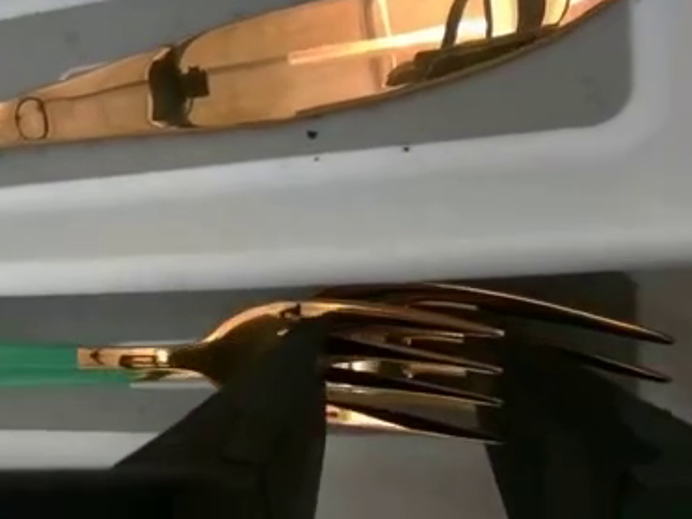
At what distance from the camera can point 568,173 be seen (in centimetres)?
9.3

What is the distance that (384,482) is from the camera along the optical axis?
11.1cm

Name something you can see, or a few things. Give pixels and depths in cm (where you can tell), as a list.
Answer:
- gold fork (413, 358)
- gold knife (298, 39): 9.6 cm

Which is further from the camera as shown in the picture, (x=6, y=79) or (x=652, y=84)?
(x=6, y=79)

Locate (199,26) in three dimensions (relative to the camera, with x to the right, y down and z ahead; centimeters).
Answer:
(-2.6, -4.1, 10.4)

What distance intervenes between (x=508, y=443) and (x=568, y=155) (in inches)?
1.74

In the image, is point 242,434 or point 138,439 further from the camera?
point 138,439

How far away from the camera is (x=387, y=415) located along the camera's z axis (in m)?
0.10

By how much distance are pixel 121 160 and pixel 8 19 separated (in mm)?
36

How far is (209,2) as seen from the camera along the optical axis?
103 mm

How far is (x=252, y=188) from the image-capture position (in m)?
0.10

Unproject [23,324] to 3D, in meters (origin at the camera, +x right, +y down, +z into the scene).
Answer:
(-0.064, 0.013, 0.118)

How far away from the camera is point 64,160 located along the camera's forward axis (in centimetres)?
11.1

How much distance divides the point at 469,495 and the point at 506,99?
2.71 inches

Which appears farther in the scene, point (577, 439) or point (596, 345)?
point (596, 345)

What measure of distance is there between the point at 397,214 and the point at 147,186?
0.05 metres

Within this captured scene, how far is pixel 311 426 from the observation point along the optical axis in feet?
0.28

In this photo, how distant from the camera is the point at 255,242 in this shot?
0.342 ft
